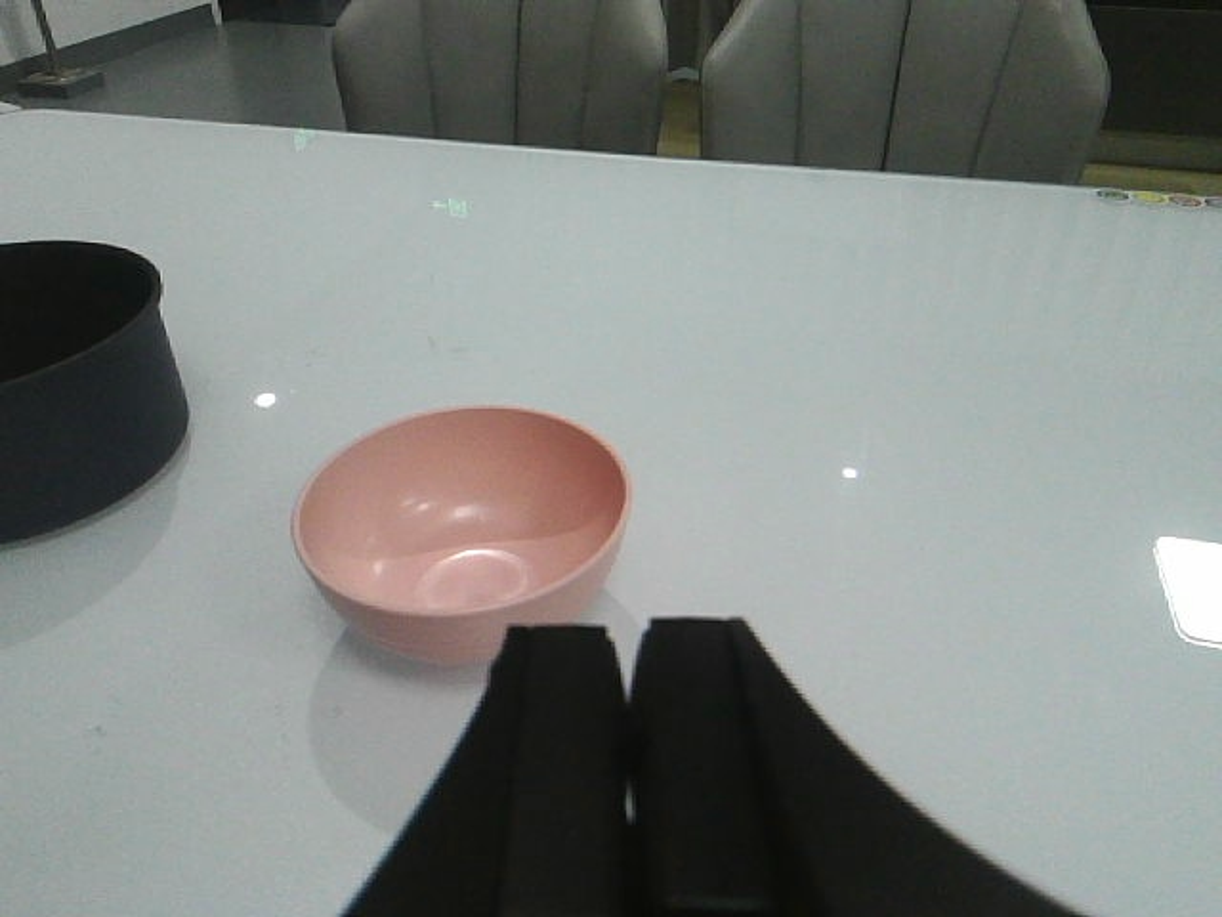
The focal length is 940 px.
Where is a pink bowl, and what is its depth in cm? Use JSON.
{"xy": [464, 524], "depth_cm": 43.7}
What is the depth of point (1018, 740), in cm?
35.8
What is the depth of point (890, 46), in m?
1.203
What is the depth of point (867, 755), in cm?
35.3
